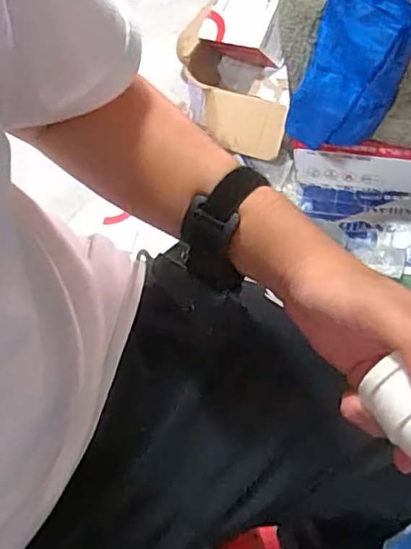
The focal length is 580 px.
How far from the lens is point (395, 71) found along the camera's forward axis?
92.1 cm

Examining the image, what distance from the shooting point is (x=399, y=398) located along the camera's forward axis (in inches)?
11.14

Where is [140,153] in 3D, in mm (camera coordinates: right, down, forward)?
(-43, -83, 381)

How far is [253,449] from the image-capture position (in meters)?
0.428

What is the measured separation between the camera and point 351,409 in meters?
0.319

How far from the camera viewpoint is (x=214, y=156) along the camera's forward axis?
0.370 metres

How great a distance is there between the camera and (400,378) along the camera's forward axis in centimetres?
28.4

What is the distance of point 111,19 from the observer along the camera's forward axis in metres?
0.324

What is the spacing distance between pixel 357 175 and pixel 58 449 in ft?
3.179

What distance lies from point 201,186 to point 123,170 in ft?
0.206

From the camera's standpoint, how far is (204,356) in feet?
1.461

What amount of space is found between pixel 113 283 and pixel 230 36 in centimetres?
95.3

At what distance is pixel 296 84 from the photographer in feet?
3.159

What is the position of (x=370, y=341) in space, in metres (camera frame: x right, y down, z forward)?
(0.088, 0.033, 0.306)

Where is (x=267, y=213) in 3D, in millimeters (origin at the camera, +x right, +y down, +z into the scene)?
(39, -39, 350)
